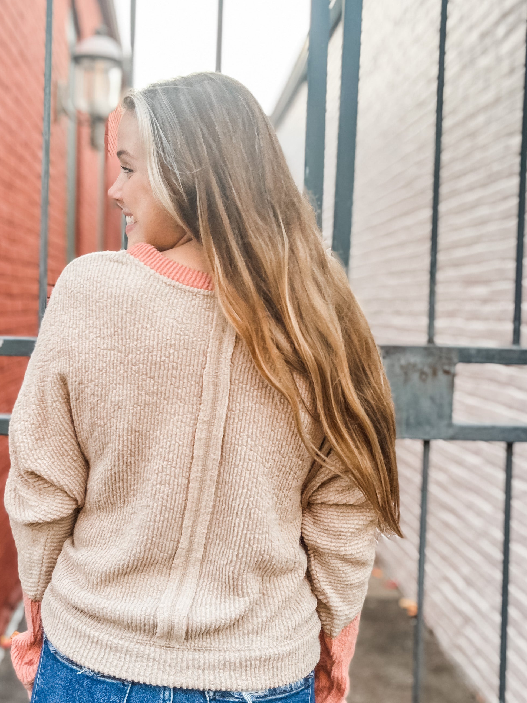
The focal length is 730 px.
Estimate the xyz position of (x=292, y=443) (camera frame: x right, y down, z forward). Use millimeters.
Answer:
(47, 152, 1224)

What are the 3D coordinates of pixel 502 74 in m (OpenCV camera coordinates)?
(1.21, -1.41, 3.79)

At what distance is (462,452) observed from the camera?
168 inches

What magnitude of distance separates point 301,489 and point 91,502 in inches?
14.8

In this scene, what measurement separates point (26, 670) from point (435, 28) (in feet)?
14.5

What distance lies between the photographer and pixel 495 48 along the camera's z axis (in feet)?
12.7

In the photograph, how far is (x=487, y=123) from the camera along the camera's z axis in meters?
3.96

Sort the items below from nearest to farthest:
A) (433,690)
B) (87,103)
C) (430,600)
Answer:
(433,690)
(430,600)
(87,103)

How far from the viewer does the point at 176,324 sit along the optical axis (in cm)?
113

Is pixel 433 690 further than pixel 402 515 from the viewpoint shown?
No

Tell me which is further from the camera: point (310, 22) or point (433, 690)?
point (433, 690)

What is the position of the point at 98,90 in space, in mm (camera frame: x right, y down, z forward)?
(-1266, -2005, 5489)

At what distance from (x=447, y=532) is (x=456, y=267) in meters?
1.54

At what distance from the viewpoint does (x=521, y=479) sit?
3463mm

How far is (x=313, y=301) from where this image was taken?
1.22 meters

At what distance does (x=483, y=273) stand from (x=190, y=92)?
2.99 metres

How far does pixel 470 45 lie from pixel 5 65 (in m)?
2.62

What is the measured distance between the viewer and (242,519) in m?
1.19

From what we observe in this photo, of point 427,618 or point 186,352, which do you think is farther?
point 427,618

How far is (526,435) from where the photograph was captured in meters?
1.93

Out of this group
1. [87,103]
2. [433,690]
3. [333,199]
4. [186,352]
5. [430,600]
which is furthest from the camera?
[87,103]

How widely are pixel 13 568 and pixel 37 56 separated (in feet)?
11.4

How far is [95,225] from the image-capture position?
9295 millimetres
